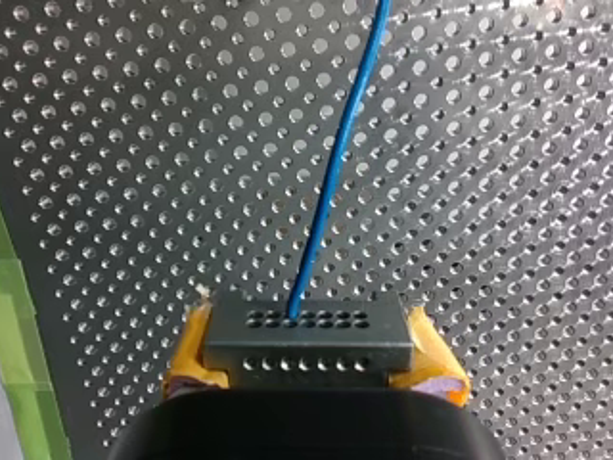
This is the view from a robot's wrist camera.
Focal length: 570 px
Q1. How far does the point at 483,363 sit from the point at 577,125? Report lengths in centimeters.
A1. Just about 18.5 centimeters.

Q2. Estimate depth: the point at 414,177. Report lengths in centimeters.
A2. About 38.8 centimeters.

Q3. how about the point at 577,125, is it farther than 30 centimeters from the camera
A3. Yep

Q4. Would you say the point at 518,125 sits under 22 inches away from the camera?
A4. Yep

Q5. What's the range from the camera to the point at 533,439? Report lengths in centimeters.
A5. Looks like 46.7 centimeters.

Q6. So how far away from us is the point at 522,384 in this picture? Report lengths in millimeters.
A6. Somewhere near 448 millimeters.

